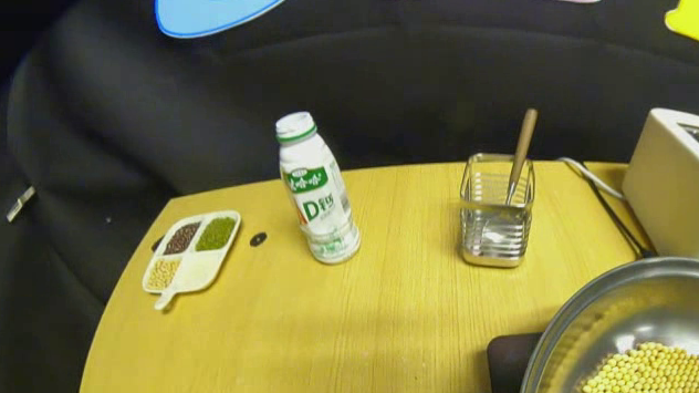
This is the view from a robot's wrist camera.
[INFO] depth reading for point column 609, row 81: 470 mm
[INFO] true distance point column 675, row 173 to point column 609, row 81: 293 mm
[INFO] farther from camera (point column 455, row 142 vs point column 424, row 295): Point column 455, row 142
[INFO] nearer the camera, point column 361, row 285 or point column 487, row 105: Point column 361, row 285
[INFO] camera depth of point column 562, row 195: 448 mm
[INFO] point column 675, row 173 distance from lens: 273 mm
